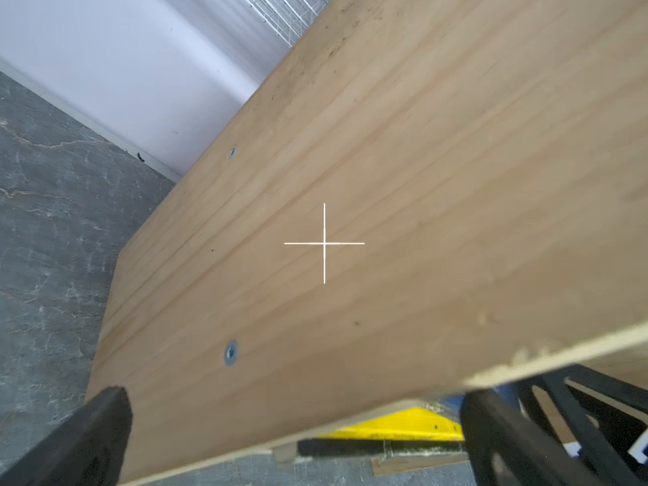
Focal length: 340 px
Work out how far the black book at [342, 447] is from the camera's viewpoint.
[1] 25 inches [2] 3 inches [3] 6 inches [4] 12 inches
[3]
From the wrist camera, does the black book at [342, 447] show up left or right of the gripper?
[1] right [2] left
[1]
